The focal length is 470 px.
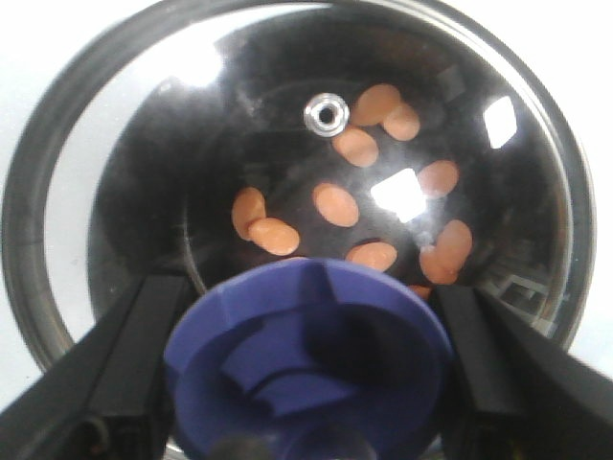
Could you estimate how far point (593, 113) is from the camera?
9.22 inches

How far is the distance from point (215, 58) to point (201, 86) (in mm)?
14

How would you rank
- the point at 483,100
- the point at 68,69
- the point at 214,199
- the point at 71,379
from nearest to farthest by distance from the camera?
1. the point at 71,379
2. the point at 68,69
3. the point at 483,100
4. the point at 214,199

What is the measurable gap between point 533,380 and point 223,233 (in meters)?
0.18

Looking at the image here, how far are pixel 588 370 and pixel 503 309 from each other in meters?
0.02

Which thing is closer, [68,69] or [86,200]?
[68,69]

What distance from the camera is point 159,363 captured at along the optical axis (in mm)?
86

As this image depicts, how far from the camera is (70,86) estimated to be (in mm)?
166

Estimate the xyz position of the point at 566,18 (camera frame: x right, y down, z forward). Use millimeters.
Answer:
(126, -92, 231)

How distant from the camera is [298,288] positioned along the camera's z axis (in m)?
0.09

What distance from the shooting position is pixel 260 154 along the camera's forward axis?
238 mm

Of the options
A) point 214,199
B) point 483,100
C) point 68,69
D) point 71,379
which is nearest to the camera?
point 71,379

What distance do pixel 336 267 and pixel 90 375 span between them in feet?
0.15

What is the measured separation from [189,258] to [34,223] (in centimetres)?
7.8

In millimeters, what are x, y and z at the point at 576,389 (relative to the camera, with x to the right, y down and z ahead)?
(41, 27, 72)

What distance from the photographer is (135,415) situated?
2.91 inches

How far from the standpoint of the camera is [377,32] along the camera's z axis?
0.21 metres

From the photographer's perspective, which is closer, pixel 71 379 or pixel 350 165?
pixel 71 379

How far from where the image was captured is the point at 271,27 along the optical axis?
21.5 cm

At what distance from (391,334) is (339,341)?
11 mm

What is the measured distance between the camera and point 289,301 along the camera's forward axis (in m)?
0.09

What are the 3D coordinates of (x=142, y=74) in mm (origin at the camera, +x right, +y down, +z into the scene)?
(-74, -60, 213)

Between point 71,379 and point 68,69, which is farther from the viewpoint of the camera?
point 68,69
